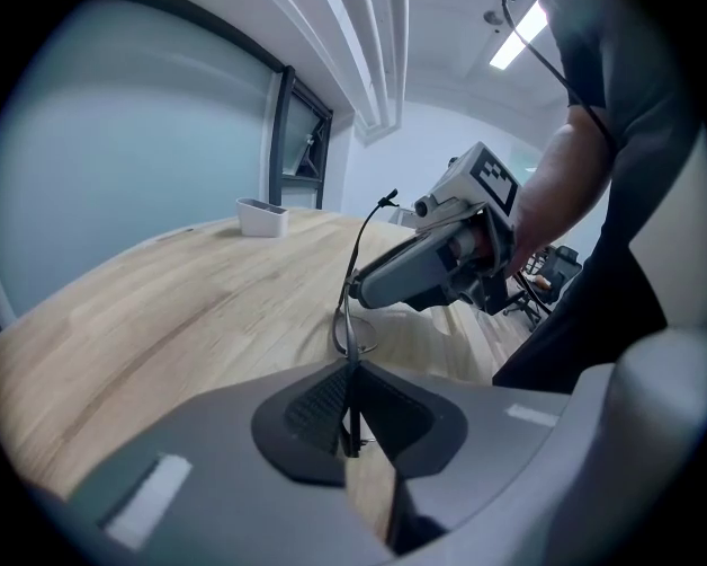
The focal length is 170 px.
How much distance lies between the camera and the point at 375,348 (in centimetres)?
17.0

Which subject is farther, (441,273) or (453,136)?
(453,136)

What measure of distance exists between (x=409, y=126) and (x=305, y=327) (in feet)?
12.26

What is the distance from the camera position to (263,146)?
1.02 m

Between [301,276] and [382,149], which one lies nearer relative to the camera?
[301,276]

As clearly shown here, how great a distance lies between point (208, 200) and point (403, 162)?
3087 mm

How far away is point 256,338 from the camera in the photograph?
0.496 ft

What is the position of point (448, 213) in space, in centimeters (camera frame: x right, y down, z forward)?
(8.8, -6.4, 13.8)

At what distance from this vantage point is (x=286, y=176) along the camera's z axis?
1436mm

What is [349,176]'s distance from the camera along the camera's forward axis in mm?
2297

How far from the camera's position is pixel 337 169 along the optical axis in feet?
6.88

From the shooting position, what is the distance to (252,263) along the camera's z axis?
0.28m

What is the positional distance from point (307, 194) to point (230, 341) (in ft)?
7.55

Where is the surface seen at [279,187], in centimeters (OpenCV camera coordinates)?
(-65.1, -83.8, 130.2)

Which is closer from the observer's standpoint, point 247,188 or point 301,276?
point 301,276

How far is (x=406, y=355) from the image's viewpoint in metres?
0.17

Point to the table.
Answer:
(162, 298)

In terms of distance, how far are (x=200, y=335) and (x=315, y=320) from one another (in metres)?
0.12

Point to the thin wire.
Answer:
(351, 337)
